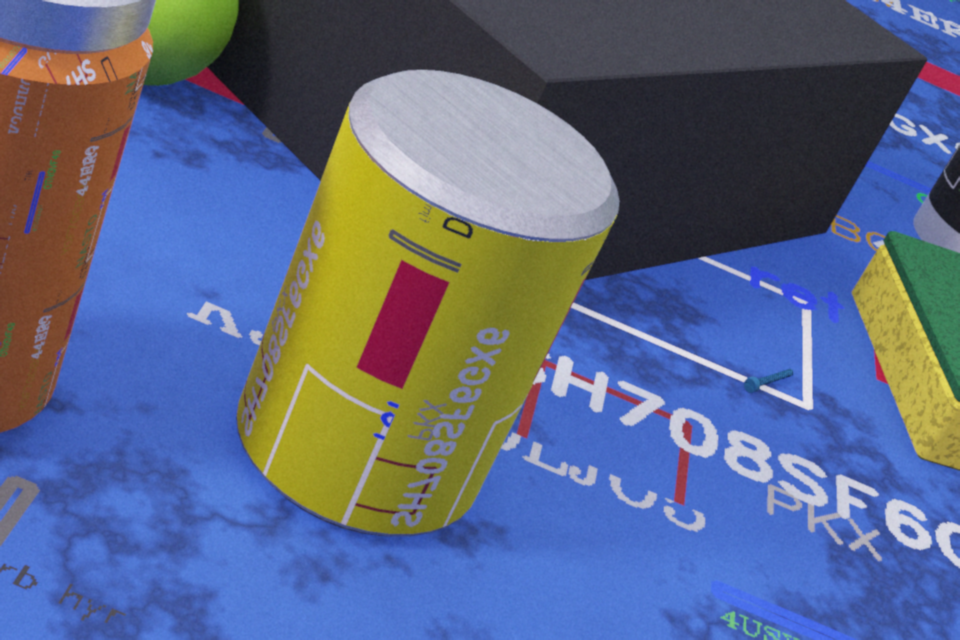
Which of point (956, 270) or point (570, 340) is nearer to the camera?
point (570, 340)

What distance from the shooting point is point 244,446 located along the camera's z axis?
43.5 centimetres

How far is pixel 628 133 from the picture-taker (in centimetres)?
54.3

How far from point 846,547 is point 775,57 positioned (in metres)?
0.188

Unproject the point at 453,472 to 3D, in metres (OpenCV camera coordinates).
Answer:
(-0.007, 0.041, 0.423)

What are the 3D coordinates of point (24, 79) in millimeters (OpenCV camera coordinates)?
(-98, -52, 339)

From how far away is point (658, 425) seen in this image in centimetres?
53.1

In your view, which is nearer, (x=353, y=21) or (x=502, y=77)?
(x=502, y=77)

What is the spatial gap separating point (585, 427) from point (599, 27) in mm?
140

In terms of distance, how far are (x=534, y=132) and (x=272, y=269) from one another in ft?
0.454

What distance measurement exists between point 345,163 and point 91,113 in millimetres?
65

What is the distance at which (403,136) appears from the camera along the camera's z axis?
38.5 centimetres

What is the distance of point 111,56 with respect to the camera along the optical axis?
13.91 inches

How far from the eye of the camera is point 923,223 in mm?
743

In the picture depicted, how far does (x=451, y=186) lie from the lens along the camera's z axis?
0.374m

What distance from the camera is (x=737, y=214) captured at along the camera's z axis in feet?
2.089

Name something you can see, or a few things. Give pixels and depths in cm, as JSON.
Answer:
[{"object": "can", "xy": [421, 300], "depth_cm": 38.6}, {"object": "box", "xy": [633, 79], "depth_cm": 52.3}]
